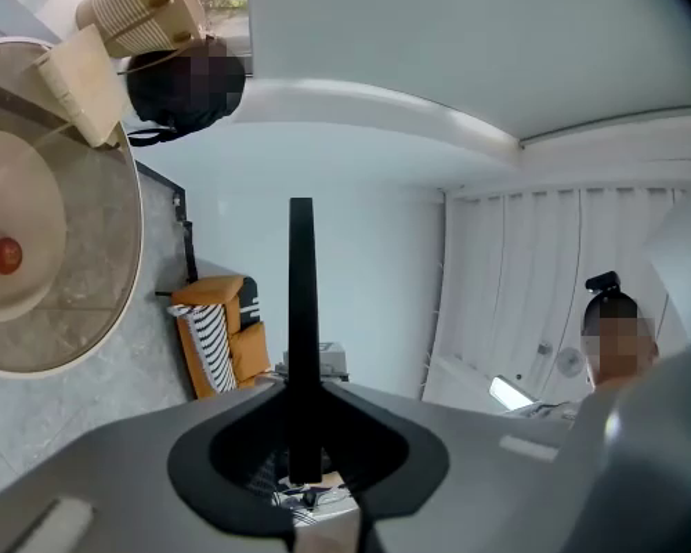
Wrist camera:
The z-distance from the camera to point x=248, y=141 is 0.92 m.
Of the pair point x=483, y=368 and point x=151, y=201, the one farther out is point x=483, y=368.
Point x=243, y=296 is at a depth of 1.62 m.
Measured from the camera, point x=402, y=367 is 2.37 m away.
As far as I can tell, point x=303, y=115 is 0.80 m from the camera.
The camera is separated from point x=477, y=402 by 1.87 m.
Measured in 3D, the distance from point x=477, y=402 to point x=248, y=141 is 2.95 m.
